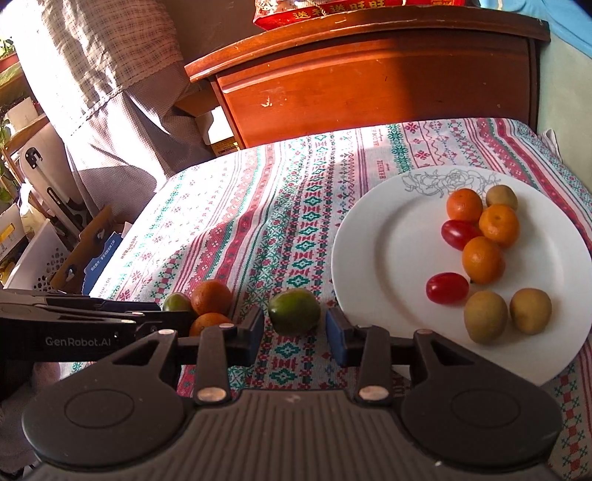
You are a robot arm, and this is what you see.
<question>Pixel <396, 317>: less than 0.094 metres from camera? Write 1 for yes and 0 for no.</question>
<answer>0</answer>
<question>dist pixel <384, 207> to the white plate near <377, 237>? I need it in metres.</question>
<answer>roughly 0.031 metres</answer>
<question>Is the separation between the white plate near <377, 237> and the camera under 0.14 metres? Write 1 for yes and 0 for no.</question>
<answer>0</answer>
